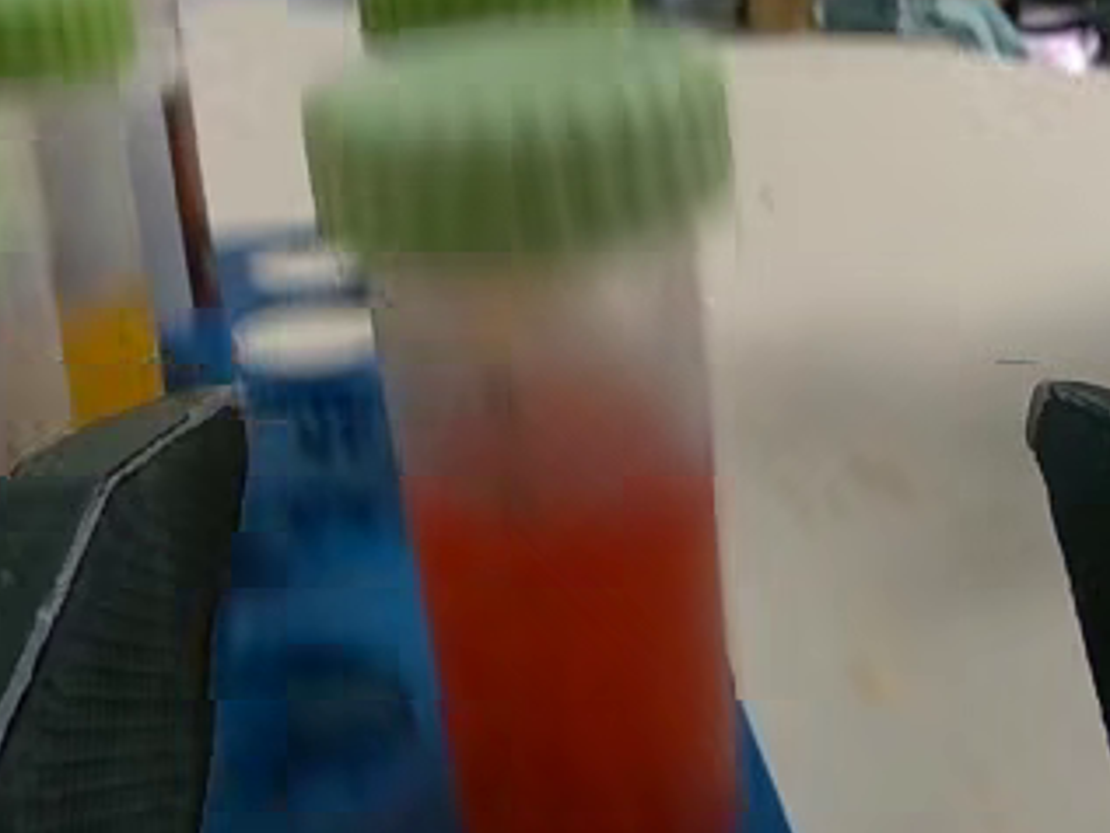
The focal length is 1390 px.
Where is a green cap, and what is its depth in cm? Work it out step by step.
Location: (523, 141)
Edges: (309, 168), (726, 116)
Span in pixels = √((726 - 309)² + (168 - 116)²) = 420 px
Real span ≈ 3.4 cm
Distance from the camera = focal length · real span / span in pixels = 1390 · 3.4 / 420 = 11.3 cm
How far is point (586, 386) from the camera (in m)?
0.112
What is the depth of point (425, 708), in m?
0.153
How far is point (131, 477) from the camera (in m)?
0.082
